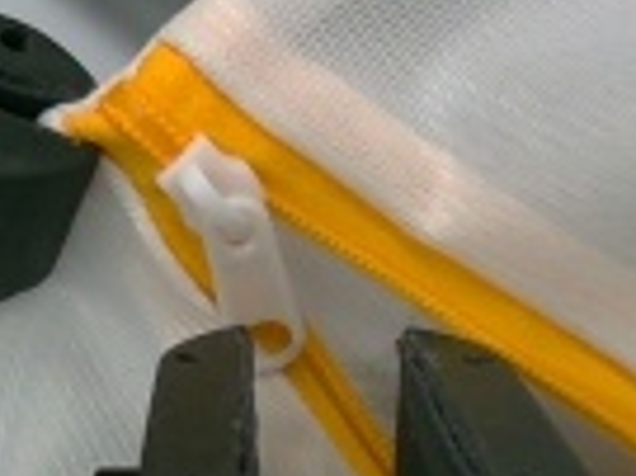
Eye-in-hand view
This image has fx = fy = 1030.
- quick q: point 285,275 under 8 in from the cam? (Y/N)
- Y
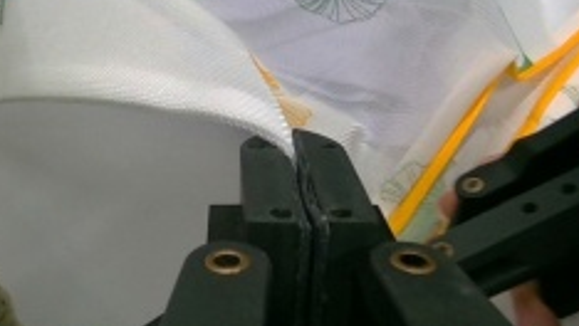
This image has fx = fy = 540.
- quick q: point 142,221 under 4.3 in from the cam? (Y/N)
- N
